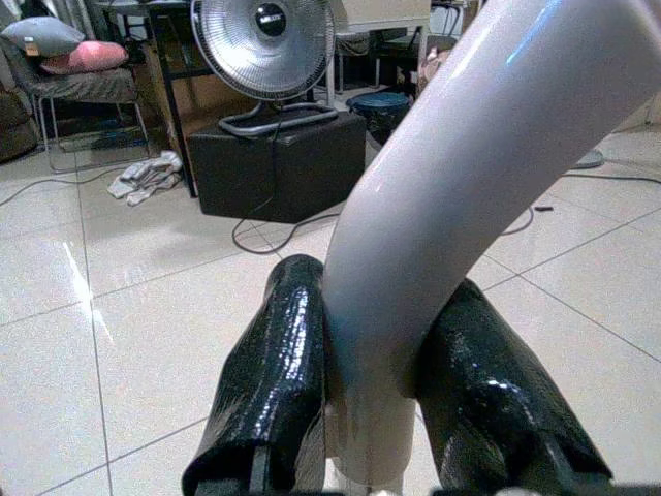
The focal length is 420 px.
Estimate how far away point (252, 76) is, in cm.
125.0
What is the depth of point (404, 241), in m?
0.061
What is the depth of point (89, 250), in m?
1.315
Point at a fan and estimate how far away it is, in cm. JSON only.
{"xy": [270, 49], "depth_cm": 125.8}
